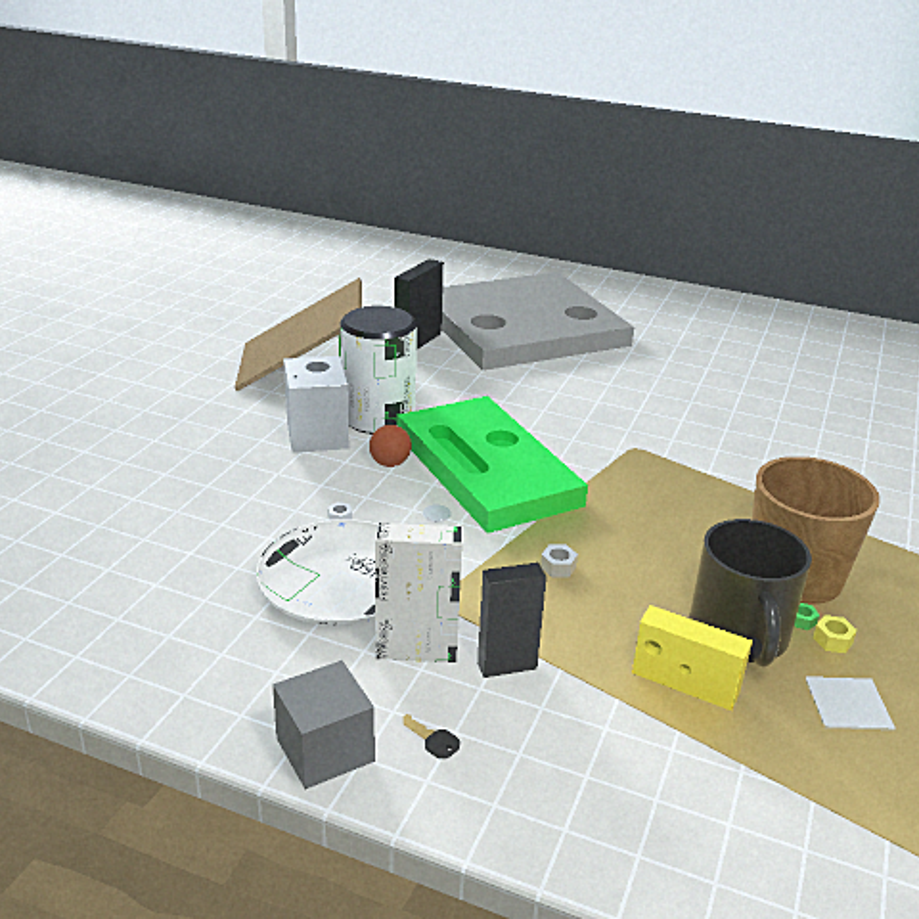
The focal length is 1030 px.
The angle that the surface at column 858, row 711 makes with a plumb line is 90 deg.
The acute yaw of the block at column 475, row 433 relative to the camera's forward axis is 29 deg.
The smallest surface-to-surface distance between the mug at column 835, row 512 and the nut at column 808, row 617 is 1 cm.
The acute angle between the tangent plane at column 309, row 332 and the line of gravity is 59 deg.
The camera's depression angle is 31 deg.
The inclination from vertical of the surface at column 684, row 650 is 1 deg.
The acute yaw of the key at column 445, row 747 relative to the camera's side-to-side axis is 42 deg.
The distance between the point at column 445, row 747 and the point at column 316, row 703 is 9 cm.
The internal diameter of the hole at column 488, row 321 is 4 cm.
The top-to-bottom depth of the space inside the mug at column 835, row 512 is 8 cm.
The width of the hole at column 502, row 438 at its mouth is 3 cm.
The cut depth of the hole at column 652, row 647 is 1 cm.
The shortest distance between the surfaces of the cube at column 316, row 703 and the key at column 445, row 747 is 3 cm.
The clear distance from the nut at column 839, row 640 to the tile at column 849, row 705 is 3 cm.
